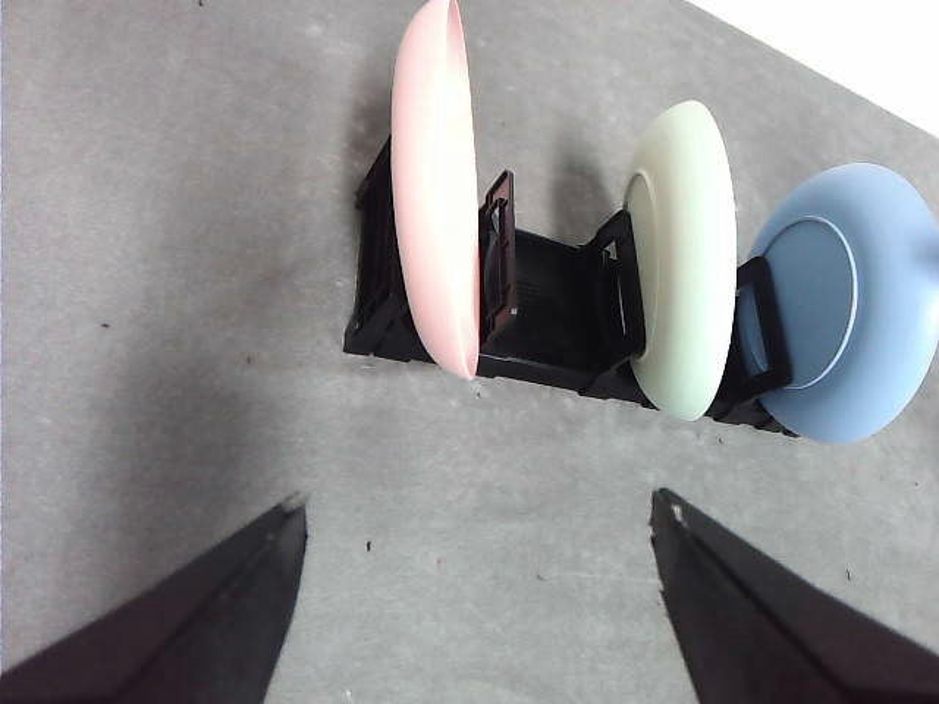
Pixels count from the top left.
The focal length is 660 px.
| fingertip distance (the rack @ column 549, row 316) | 36 centimetres |
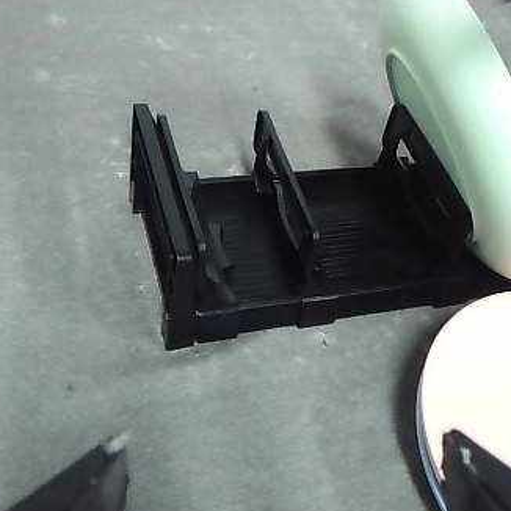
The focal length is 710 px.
| fingertip distance (the rack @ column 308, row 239) | 27 centimetres |
